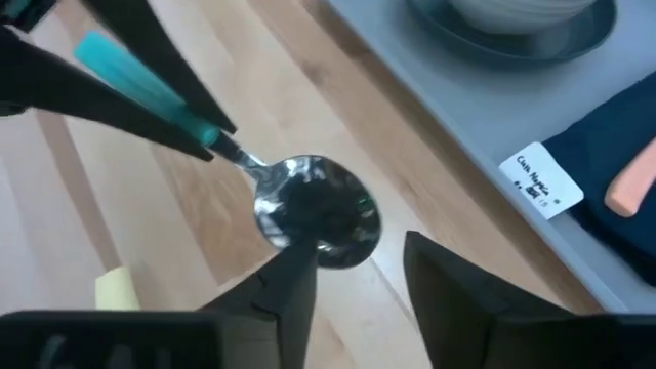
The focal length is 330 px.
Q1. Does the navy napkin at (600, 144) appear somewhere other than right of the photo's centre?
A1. no

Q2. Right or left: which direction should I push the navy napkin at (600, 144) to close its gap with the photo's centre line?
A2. left

